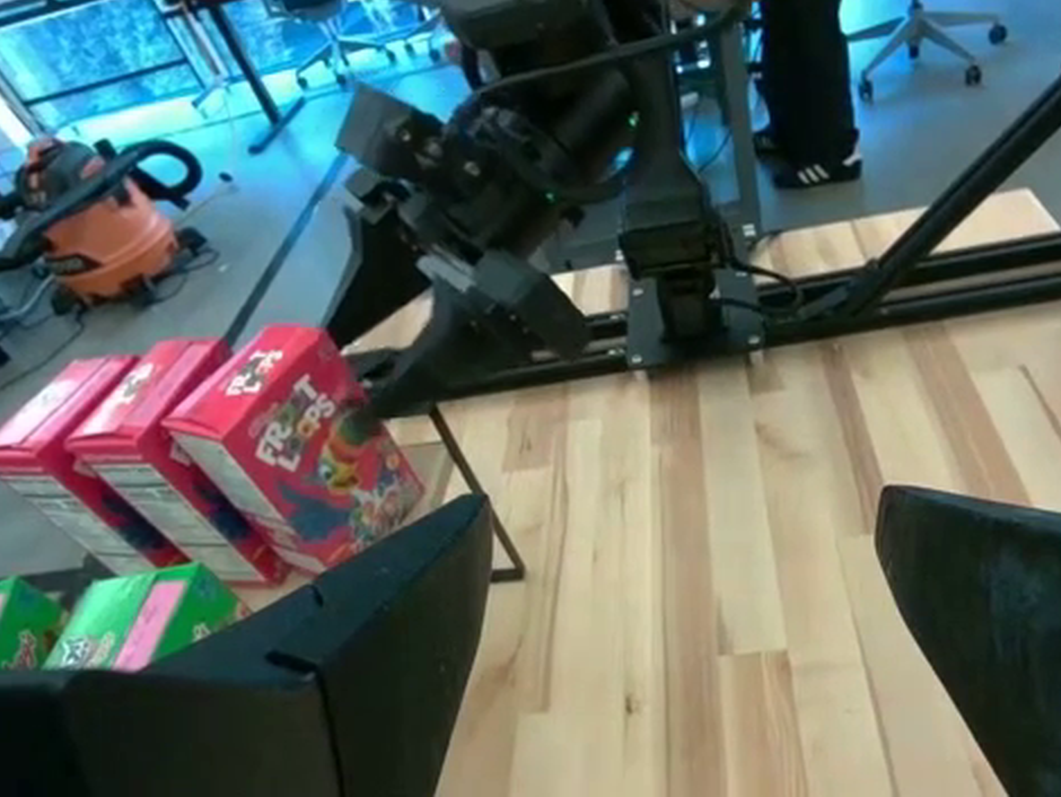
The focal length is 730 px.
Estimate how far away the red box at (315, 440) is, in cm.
35.0
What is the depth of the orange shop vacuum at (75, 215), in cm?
307.5
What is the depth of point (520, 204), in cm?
35.5
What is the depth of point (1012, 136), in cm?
55.8
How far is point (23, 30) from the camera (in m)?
3.904
